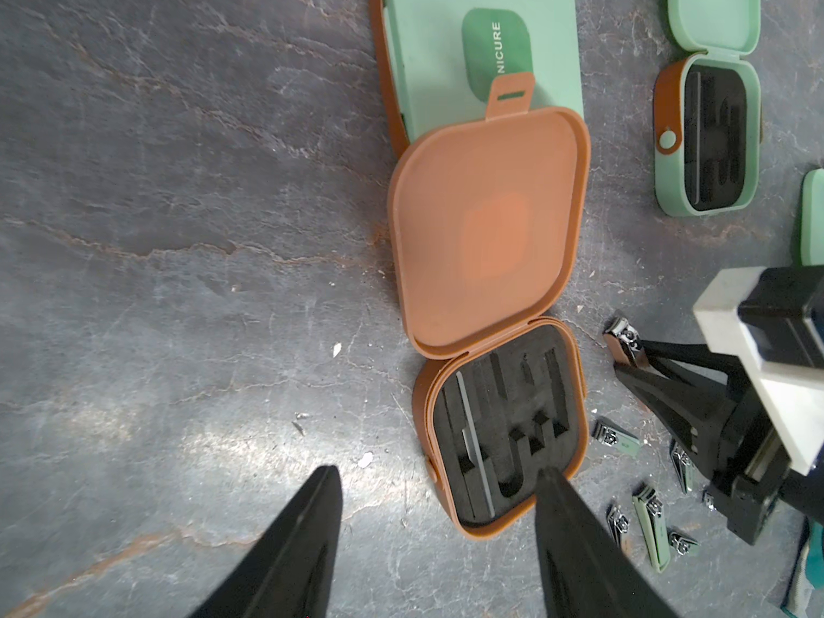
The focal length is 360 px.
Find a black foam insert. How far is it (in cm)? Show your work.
Position in the image: (506, 434)
Edges: (492, 351), (527, 497)
Apparent size = √((527 - 492)² + (497 - 351)²) = 150 px
Actual size ≈ 9.4 cm
Distance = focal length × actual size / apparent size = 360 × 9.4 / 150 = 22.6 cm
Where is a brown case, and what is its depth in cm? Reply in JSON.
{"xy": [490, 231], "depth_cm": 17.5}
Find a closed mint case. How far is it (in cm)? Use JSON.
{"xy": [478, 41], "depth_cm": 17.3}
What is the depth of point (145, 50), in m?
0.140
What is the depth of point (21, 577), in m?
0.137
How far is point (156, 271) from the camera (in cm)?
14.7
